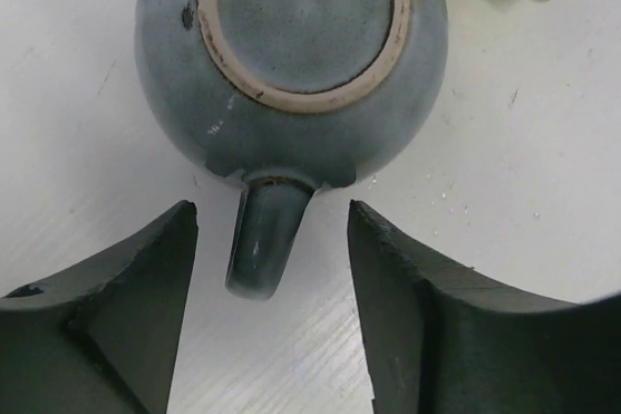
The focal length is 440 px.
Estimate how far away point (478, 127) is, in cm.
19.9
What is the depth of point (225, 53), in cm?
10.7
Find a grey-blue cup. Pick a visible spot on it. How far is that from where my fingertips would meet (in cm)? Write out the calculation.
Where the fingertips would meet: pixel (273, 210), depth: about 14.9 cm
Grey-blue cup: pixel (291, 36), depth: about 10.6 cm
Forward = object depth - fingertip depth = 10.6 - 14.9 = -4.3 cm
Right of the fingertips: about 0.4 cm
Down from the fingertips: about -4.7 cm
Total distance = sqrt(forward^2 + right^2 + down^2) = sqrt((-4.3)^2 + 0.4^2 + (-4.7)^2) = 6.4 cm
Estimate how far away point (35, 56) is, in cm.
18.5
